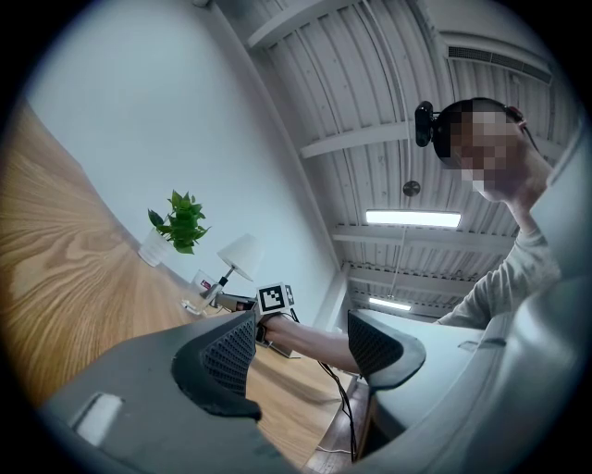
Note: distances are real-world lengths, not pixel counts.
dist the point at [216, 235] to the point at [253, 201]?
525mm
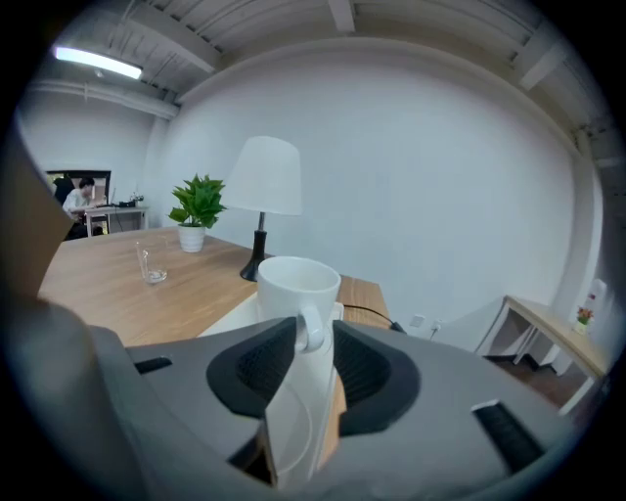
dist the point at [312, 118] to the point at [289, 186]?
992mm
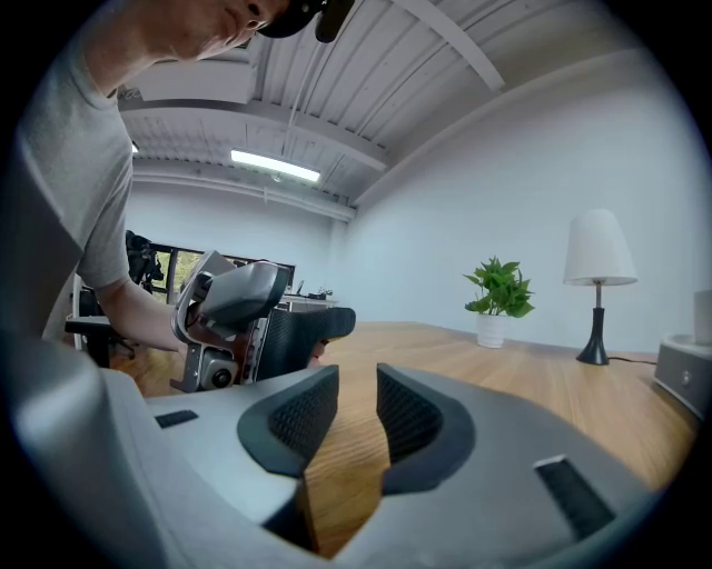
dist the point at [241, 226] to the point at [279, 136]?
1788mm
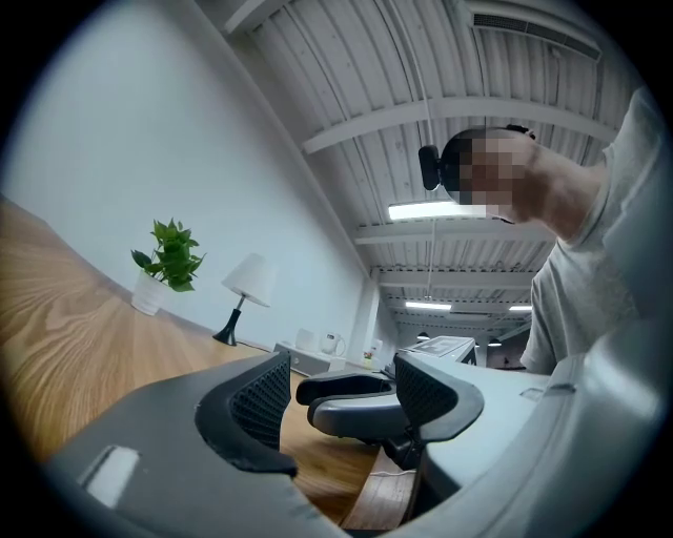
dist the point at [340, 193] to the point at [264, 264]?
2066mm
